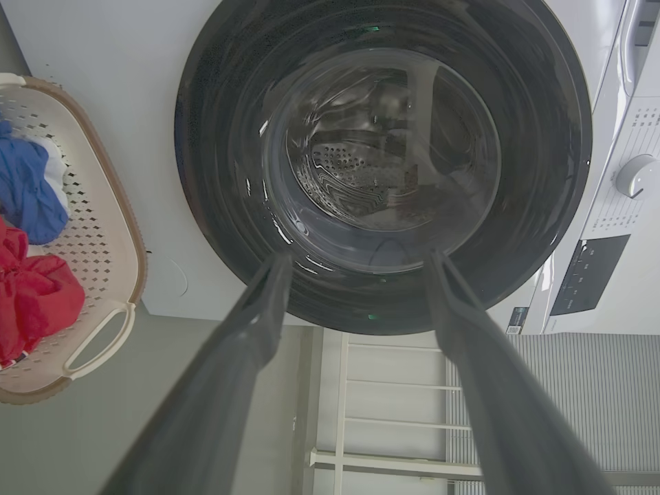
Question: Determine the distance from the point at (462, 228) to the point at (368, 300).
(A) 17.5 cm
(B) 30.7 cm
(C) 5.7 cm
(D) 10.0 cm
Answer: (A) 17.5 cm

Question: Hey, which is nearer the camera, the point at (548, 298) or the point at (58, 59)?
(A) the point at (548, 298)
(B) the point at (58, 59)
Answer: (B) the point at (58, 59)

Question: Depth to the point at (368, 300), please.
(A) 26.1 cm
(B) 51.3 cm
Answer: (B) 51.3 cm

